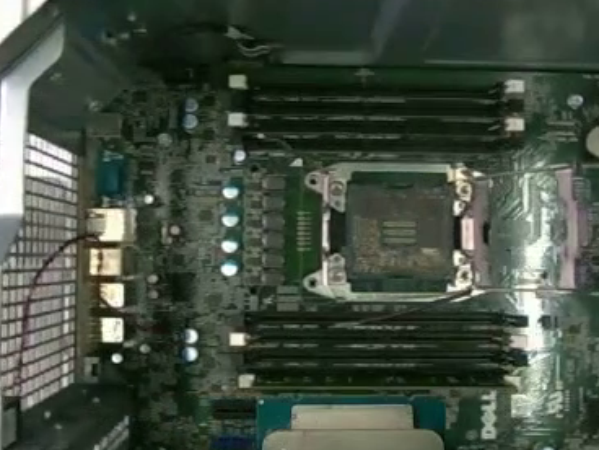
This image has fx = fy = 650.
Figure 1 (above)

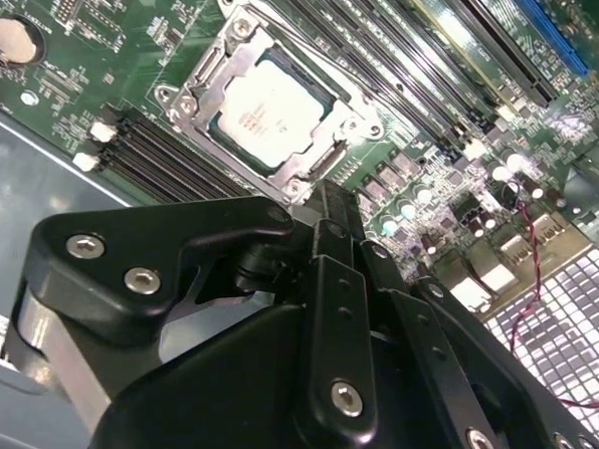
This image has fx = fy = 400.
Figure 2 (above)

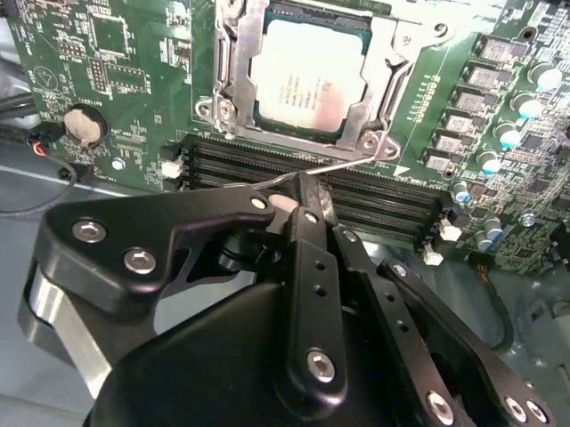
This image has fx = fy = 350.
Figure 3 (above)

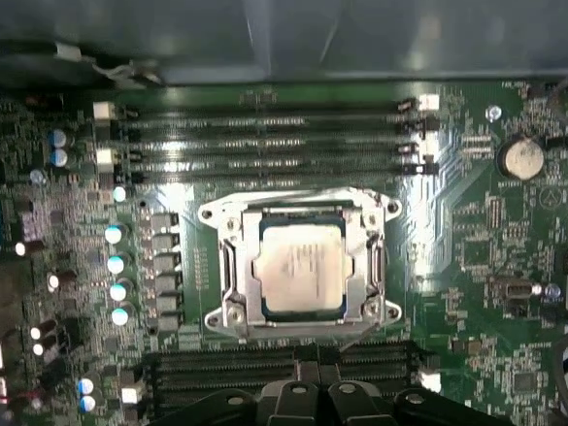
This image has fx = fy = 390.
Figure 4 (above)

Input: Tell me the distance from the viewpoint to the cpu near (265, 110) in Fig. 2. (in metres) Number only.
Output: 0.199
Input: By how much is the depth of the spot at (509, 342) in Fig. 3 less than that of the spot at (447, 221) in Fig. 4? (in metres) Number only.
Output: 0.027
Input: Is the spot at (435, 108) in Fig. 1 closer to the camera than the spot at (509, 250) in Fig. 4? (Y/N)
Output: N.
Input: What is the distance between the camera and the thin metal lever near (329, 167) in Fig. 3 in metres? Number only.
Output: 0.185
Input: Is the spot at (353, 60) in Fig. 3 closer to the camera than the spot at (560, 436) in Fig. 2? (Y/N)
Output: N.
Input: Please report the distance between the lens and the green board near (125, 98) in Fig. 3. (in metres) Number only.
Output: 0.181
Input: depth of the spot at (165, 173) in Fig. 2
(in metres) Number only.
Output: 0.224
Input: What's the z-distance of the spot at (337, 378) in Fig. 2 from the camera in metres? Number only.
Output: 0.065
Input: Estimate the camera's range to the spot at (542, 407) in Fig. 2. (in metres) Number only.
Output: 0.084
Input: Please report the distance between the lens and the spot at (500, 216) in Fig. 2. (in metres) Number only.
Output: 0.235
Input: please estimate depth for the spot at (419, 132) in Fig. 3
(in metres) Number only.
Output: 0.167
